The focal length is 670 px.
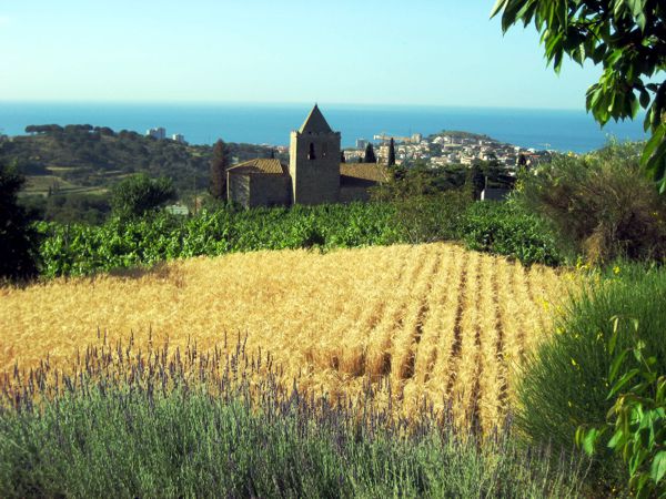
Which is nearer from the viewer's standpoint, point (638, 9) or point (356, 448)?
point (638, 9)

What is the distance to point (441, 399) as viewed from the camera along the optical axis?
21.0 feet

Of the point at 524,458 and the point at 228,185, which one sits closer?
the point at 524,458

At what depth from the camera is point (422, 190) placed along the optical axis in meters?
18.9

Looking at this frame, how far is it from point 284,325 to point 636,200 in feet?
23.7

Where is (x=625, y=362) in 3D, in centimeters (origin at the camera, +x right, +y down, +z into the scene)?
(194, 75, 445)

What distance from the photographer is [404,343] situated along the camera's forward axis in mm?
8523

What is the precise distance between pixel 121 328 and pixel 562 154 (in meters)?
9.74

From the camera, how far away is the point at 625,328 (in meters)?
4.37

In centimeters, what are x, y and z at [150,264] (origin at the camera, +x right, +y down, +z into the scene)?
(-464, 38, 1706)

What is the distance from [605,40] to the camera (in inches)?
109

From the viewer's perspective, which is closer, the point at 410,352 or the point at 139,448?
the point at 139,448

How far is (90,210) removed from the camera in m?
59.7

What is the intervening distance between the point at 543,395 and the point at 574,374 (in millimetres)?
303

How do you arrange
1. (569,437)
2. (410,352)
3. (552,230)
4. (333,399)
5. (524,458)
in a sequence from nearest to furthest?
(524,458) → (569,437) → (333,399) → (410,352) → (552,230)

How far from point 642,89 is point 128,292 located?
10.5 meters

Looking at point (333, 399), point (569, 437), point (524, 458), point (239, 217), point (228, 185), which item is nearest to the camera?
point (524, 458)

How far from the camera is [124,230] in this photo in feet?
76.3

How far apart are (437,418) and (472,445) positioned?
4.63 ft

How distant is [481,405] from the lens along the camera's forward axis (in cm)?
639

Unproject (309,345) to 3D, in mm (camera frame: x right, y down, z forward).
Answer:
(-294, 1183, 8266)

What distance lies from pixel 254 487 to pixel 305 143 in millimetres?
54152

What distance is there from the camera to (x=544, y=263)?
50.3 feet
